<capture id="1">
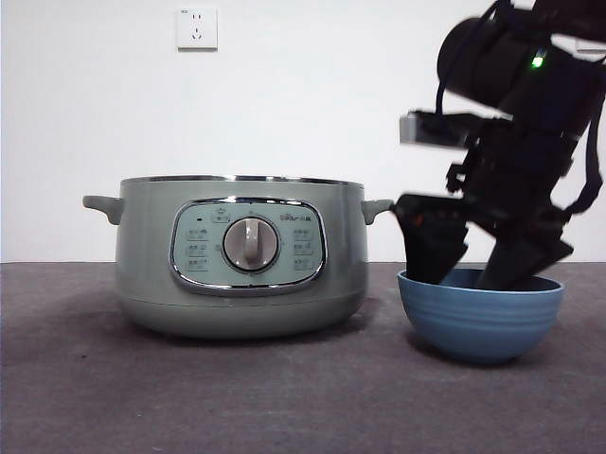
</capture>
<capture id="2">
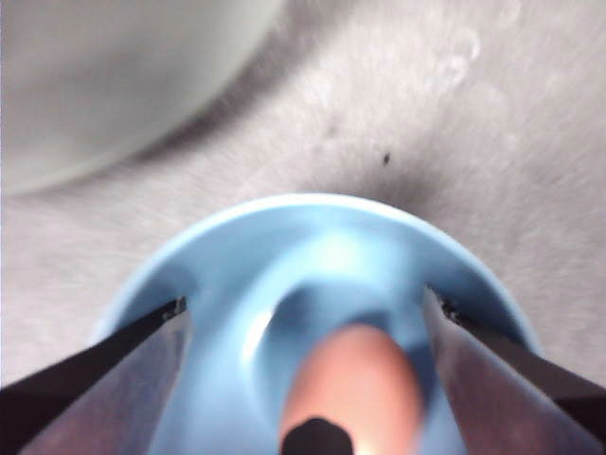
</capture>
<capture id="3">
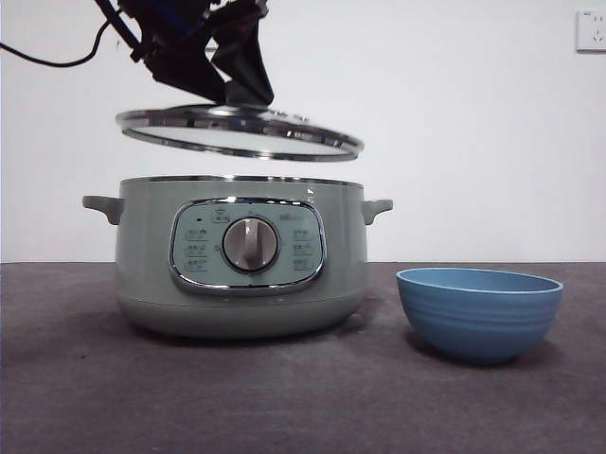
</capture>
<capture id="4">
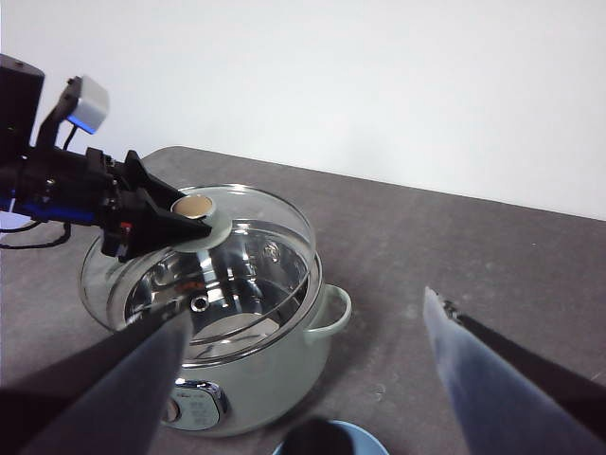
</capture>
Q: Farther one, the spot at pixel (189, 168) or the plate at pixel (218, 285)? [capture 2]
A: spot at pixel (189, 168)
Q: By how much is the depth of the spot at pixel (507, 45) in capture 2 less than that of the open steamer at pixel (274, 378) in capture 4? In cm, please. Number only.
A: 24.2
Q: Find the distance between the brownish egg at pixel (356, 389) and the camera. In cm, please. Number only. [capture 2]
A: 11.5
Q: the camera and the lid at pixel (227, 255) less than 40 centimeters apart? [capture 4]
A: No
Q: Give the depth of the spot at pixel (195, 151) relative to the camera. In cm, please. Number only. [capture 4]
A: 106.6
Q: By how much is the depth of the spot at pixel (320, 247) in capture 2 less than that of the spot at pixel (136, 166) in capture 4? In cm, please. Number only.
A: 28.2
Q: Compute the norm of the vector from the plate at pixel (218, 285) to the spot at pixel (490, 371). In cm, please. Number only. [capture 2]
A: 8.3
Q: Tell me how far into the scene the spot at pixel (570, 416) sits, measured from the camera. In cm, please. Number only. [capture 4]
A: 7.1
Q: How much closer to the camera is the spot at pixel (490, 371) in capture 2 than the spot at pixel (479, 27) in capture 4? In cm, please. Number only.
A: 55.1
